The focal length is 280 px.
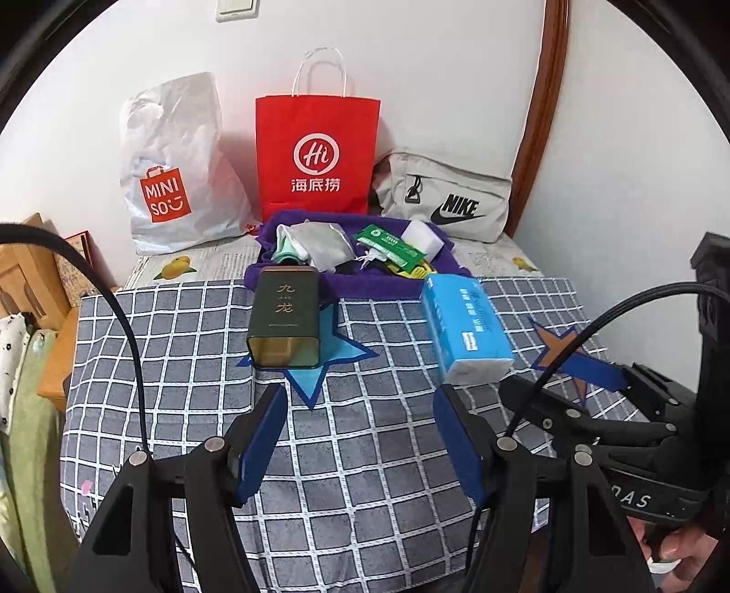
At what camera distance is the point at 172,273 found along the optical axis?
16.18 inches

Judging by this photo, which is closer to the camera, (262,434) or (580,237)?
(262,434)

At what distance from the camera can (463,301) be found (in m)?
0.355

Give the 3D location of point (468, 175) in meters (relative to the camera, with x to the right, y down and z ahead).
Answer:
(0.245, -0.321, 0.543)

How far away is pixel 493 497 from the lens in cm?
6.1

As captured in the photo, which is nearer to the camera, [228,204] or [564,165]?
[228,204]

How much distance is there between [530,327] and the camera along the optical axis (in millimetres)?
424

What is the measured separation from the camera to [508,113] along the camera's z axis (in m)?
0.546

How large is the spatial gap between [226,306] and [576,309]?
2.210ft

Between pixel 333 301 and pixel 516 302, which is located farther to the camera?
pixel 516 302

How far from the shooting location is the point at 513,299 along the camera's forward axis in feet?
1.524

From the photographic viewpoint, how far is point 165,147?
0.295 m

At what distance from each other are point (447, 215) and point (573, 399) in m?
0.441

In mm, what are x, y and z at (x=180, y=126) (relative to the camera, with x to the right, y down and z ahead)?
(-275, -292, 288)

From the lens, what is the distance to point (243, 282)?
0.395 meters

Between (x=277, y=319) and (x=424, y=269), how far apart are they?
0.255m

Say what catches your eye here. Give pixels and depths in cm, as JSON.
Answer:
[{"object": "grey Nike pouch", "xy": [447, 201], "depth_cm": 54.3}, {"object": "purple towel", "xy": [365, 283], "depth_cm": 40.0}, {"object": "dark green tin", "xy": [285, 315], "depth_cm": 29.8}, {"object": "white Miniso bag", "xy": [174, 169], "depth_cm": 32.4}, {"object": "blue tissue pack", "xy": [466, 329], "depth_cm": 32.1}, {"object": "green packet", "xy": [390, 244], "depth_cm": 46.1}]

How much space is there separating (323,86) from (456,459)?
665 millimetres
